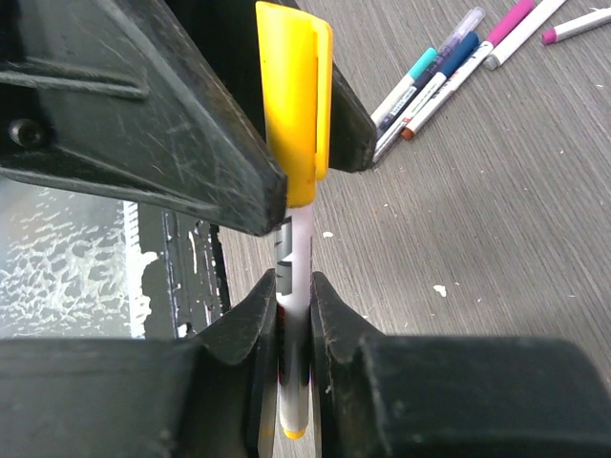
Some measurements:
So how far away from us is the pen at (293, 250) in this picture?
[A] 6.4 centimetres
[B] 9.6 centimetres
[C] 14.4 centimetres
B
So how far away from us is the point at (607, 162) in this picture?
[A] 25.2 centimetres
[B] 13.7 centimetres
A
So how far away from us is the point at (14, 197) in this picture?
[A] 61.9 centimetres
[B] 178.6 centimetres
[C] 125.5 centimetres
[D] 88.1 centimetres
A
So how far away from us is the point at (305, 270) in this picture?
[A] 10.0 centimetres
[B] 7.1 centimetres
A
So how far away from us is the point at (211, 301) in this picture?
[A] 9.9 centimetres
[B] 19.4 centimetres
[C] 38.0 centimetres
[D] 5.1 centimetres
C
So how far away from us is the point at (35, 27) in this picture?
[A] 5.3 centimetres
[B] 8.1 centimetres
B
